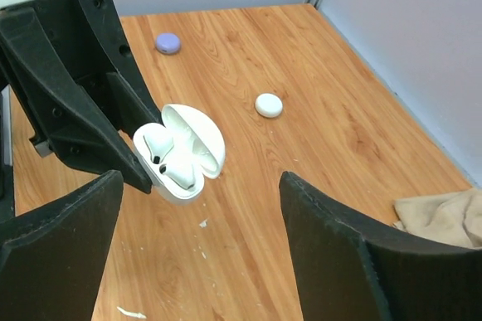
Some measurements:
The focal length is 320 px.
The width across the white puck works out to 4.9 cm.
Between the white charging case and the white puck, the one that comes first in depth is the white charging case.
Measured in 3D, the distance from the white charging case @ [198, 139] to the white puck @ [269, 105] is 41.6 cm.
